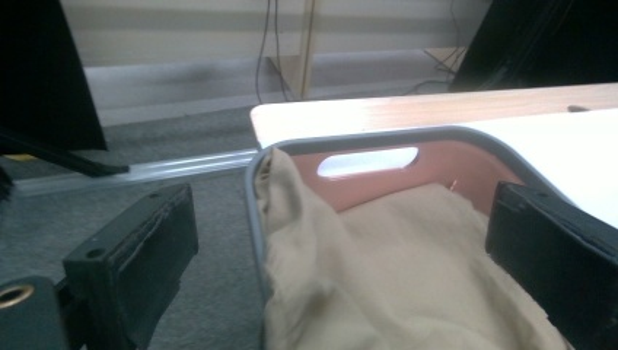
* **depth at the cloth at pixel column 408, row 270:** 22.4 cm
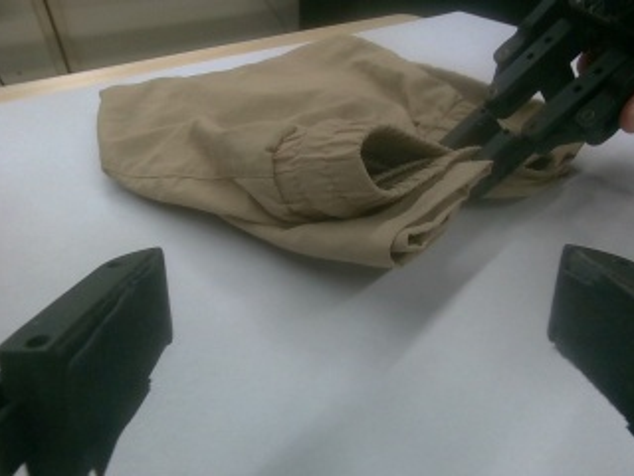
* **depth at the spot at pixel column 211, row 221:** 22.9 cm
